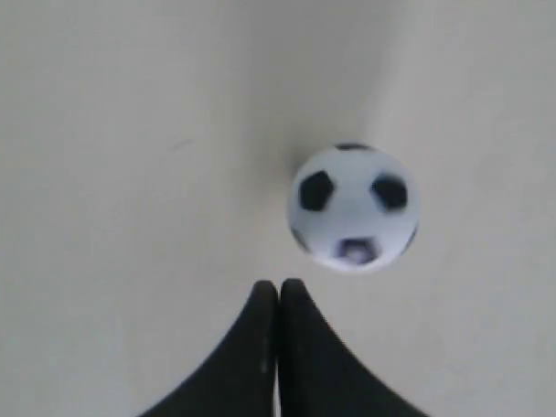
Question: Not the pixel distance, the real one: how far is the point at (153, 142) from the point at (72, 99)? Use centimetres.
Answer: From the point at (153, 142) to the point at (72, 99) it is 2.1 cm.

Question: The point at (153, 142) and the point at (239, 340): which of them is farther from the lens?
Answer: Of the point at (153, 142) and the point at (239, 340), the one farther from the camera is the point at (153, 142).

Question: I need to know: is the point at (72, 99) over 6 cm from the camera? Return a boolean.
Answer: True

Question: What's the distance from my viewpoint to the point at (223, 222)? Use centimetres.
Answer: Along the camera's viewing axis, the point at (223, 222) is 13.3 cm out.

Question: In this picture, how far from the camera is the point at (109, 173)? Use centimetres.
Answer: In camera coordinates, the point at (109, 173) has a depth of 11.6 cm.

